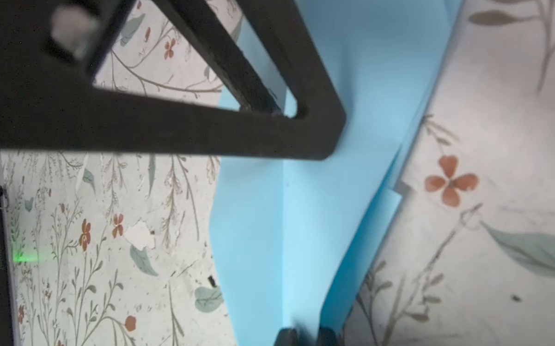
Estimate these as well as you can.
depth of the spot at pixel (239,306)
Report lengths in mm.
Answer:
Around 123 mm.
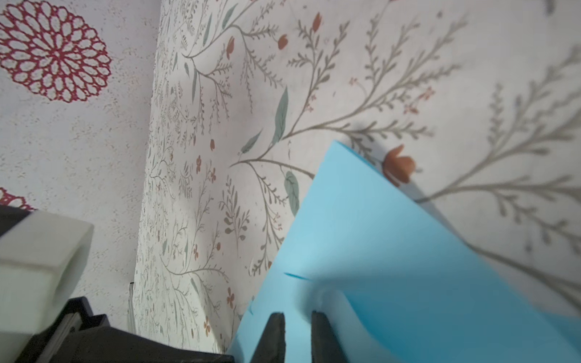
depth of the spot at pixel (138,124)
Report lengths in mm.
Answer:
Around 608 mm.
